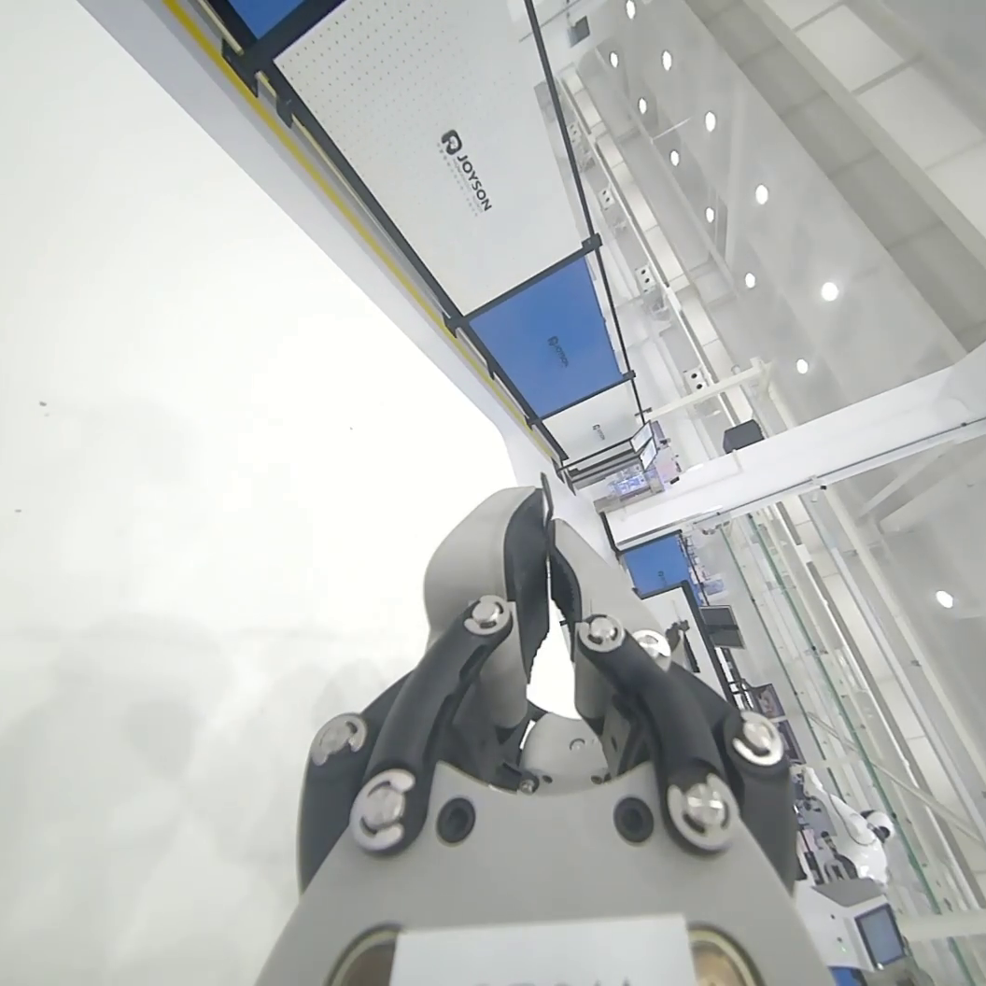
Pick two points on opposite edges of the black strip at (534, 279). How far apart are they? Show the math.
Physical size ≈ 75.3 cm
Opposite edges: (471, 320), (599, 239)
Size in pixels = √((599 - 471)² + (320 - 239)²) = 151 px
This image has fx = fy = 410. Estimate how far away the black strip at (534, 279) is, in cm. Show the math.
Distance from the camera = focal length · physical size / size in pixels = 410 · 75.3 / 151 = 204.5 cm
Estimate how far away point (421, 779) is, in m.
0.061
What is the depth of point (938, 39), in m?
2.330
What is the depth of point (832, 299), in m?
3.215
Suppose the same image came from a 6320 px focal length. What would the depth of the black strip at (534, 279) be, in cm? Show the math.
Distance from the camera = focal length · physical size / size in pixels = 6320 · 75.3 / 151 = 3151.6 cm
